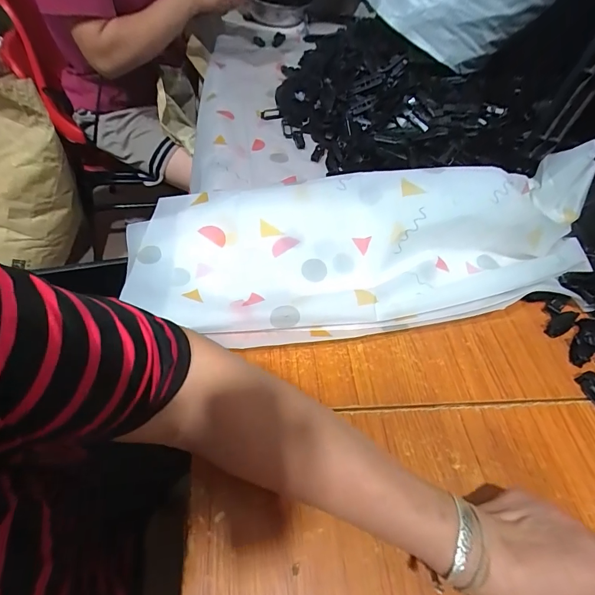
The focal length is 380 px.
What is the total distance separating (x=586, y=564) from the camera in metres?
0.248

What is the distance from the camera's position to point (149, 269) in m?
0.454

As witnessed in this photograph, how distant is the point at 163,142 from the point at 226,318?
0.581m

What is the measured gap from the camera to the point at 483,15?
562 millimetres

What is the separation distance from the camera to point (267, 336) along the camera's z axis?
42.8cm

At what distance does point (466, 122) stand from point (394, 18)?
0.206 metres

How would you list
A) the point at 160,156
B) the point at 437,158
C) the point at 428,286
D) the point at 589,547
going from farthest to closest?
the point at 160,156 → the point at 437,158 → the point at 428,286 → the point at 589,547

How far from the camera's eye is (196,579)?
28.7 cm

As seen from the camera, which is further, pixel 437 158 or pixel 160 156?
pixel 160 156

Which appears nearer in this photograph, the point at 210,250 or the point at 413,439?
the point at 413,439

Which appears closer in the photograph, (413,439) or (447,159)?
(413,439)

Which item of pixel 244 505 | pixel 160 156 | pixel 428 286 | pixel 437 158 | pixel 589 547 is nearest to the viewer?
pixel 589 547

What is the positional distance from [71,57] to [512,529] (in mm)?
1014

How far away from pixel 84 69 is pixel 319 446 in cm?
87.2

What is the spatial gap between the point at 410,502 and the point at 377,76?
0.641 meters

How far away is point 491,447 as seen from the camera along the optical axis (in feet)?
1.203

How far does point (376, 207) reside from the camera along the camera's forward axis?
1.569 ft

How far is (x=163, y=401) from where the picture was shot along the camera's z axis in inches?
9.34

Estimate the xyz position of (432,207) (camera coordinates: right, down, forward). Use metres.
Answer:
(0.166, -0.111, 0.464)

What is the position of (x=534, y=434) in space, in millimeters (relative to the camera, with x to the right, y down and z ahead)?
(233, 135, 378)

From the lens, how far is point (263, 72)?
2.586 feet

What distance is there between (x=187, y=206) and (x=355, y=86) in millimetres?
384

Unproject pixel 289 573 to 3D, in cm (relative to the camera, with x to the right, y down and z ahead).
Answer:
(-0.6, 21.3, 29.6)
